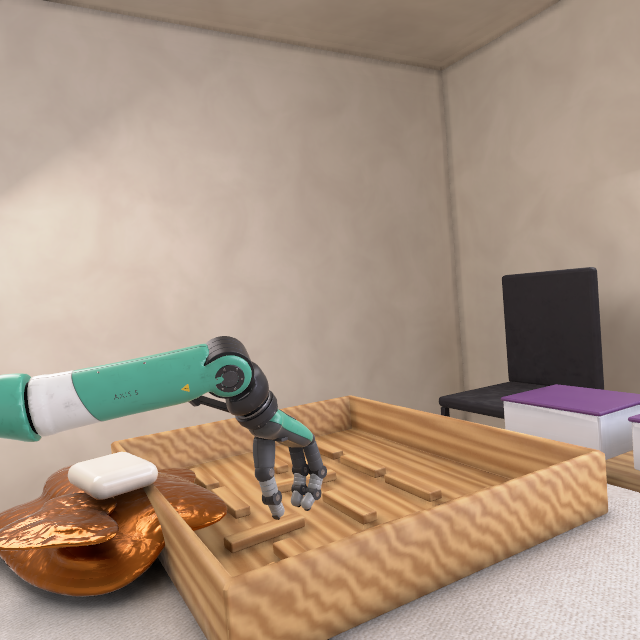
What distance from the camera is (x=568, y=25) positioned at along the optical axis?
2.826m

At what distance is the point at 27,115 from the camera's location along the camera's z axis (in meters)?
2.429

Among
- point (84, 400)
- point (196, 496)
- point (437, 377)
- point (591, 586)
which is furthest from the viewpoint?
point (437, 377)

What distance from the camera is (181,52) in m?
2.775

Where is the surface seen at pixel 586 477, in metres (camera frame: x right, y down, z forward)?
(0.528, 0.312, 1.063)

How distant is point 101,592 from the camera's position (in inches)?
35.72

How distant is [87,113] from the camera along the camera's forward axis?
255.3 centimetres

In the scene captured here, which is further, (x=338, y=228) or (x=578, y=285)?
(x=338, y=228)

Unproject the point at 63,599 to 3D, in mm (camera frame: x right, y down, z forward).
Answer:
(-451, 491, 943)

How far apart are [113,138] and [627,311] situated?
8.823ft

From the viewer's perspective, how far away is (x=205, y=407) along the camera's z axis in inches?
111.57

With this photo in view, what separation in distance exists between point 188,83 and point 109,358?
1.470 m

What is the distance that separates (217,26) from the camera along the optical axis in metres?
2.822

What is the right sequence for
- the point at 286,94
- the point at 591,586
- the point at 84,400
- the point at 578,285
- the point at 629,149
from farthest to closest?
1. the point at 286,94
2. the point at 629,149
3. the point at 578,285
4. the point at 591,586
5. the point at 84,400

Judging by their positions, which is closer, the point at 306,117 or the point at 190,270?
the point at 190,270

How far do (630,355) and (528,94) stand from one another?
1563 millimetres

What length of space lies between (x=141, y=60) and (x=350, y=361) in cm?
198.3

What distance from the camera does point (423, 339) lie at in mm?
3568

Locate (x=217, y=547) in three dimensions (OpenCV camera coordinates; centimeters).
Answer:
(-20.3, 45.1, 106.3)

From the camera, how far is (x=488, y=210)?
341.1 cm

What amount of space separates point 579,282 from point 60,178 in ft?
7.863

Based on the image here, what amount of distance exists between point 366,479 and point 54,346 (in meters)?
1.766

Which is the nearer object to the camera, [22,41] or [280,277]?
[22,41]
